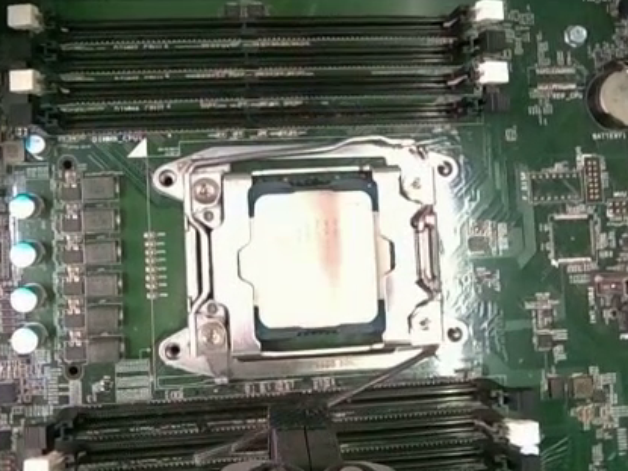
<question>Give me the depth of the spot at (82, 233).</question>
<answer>Somewhere near 18.8 cm.</answer>
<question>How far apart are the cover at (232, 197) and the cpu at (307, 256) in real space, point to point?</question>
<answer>Estimated: 3.1 cm.</answer>
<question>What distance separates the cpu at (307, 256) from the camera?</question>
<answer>That's 19.4 cm.</answer>
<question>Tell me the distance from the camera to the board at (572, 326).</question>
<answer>The camera is 21.8 cm from the board at (572, 326).</answer>
